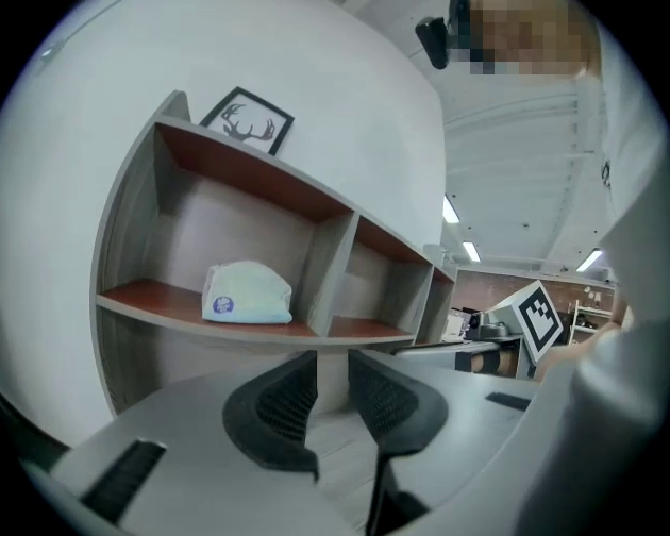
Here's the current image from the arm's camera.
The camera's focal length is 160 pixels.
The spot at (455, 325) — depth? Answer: Looks like 1950 millimetres.
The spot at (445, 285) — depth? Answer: Looks like 579 millimetres.
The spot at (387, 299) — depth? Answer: Looks like 507 millimetres.
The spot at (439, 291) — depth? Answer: Looks like 590 millimetres.
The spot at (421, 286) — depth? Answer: Looks like 427 millimetres.
